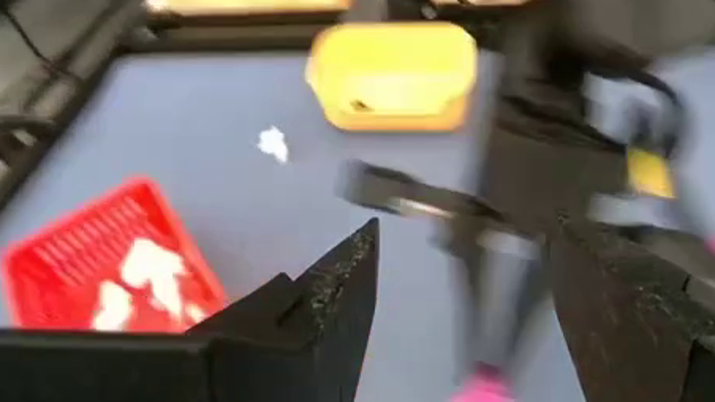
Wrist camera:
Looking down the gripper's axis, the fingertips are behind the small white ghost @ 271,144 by 0.372 m.
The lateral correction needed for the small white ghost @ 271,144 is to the left.
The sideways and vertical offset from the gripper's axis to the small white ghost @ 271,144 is 0.141 m left and 0.115 m down.
